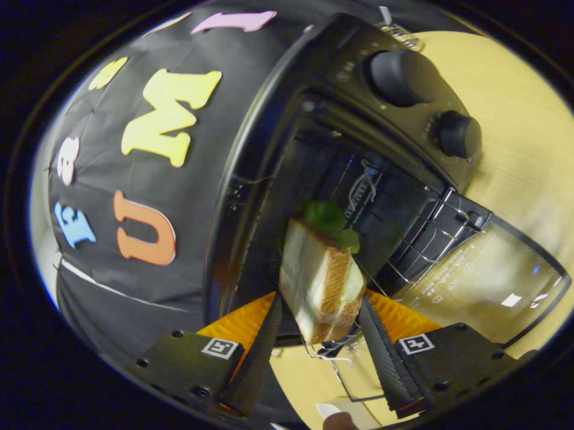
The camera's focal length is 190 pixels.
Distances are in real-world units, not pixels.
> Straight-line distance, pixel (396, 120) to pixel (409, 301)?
~18.7 centimetres
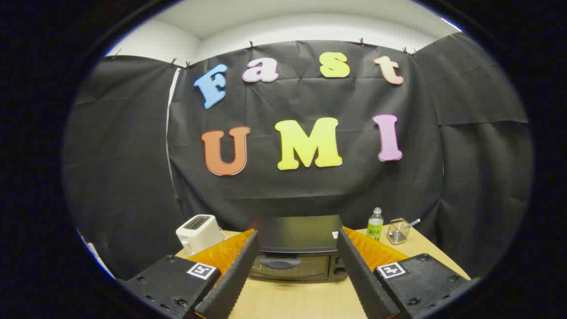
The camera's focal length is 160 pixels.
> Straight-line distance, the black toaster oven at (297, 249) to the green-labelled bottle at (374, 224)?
~32.3 centimetres
